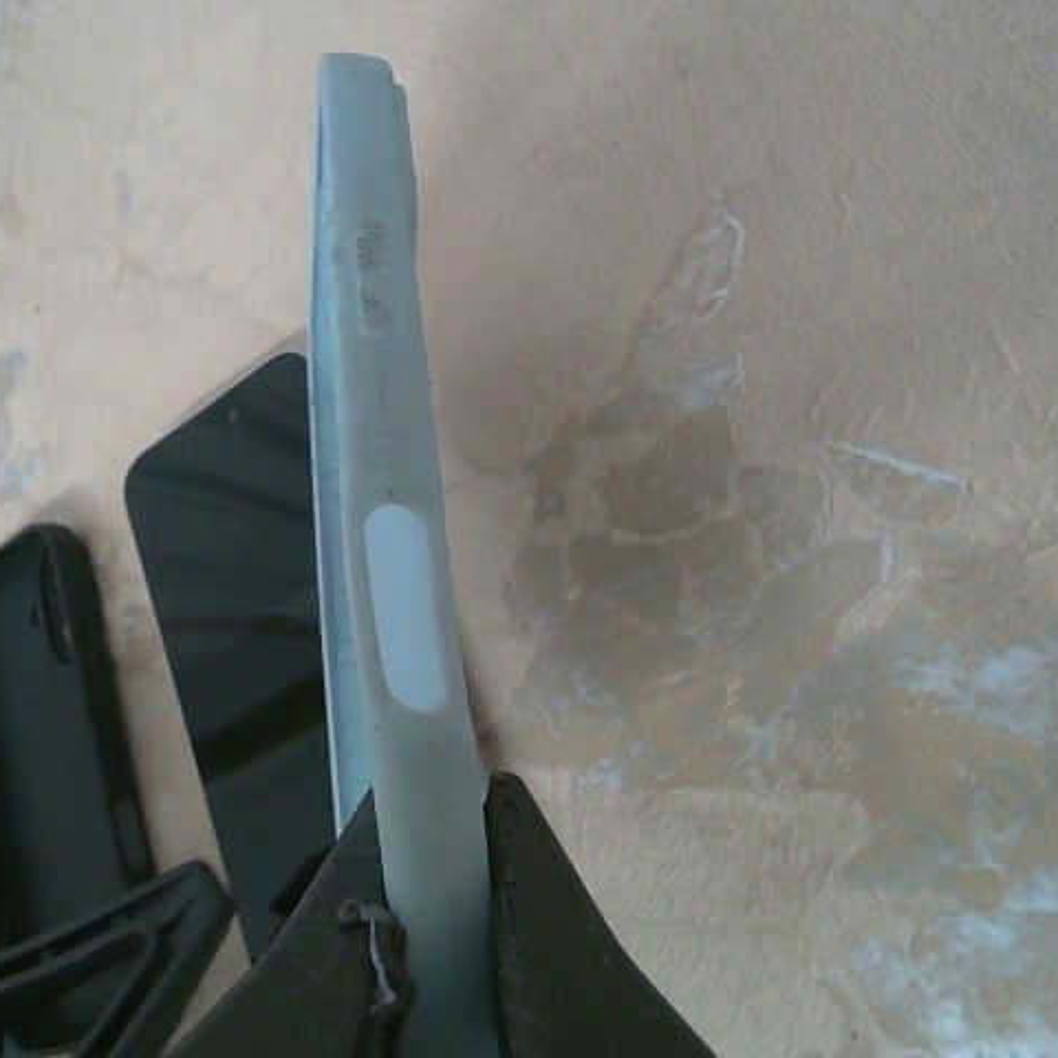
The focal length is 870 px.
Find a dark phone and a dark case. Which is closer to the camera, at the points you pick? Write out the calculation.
Dark phone: pixel (221, 490), depth ~ 22.4 cm
Dark case: pixel (36, 717), depth ~ 27.2 cm
Depths: 22.4 < 27.2
Closer to the camera: dark phone
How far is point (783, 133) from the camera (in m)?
0.161
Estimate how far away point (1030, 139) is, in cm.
14.0
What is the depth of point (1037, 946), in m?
0.132
